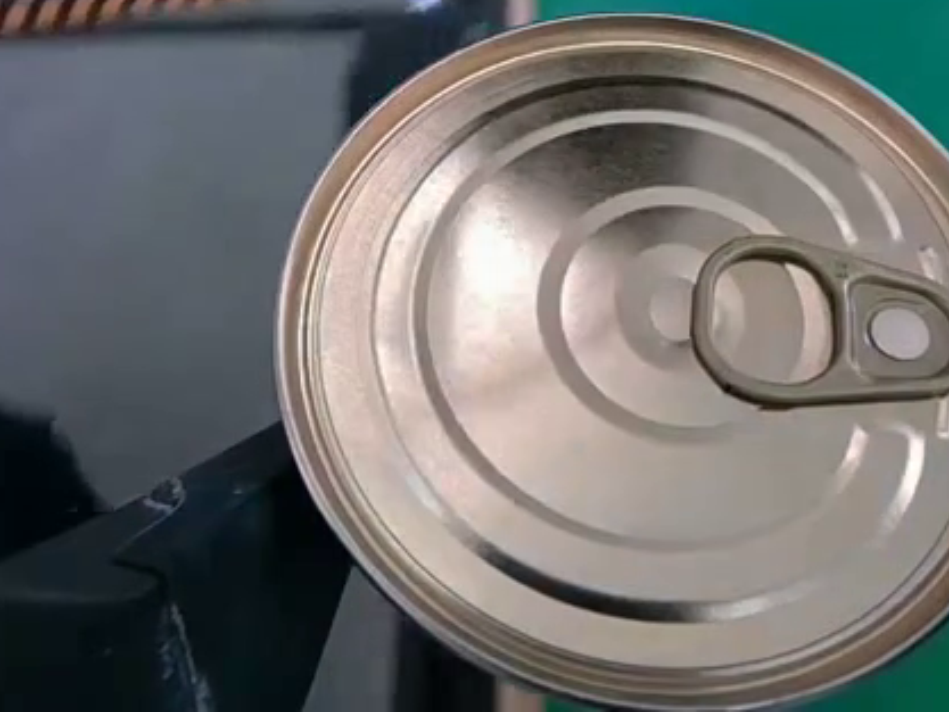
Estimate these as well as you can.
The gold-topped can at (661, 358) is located 3.0 centimeters from the end effector's fingertips.
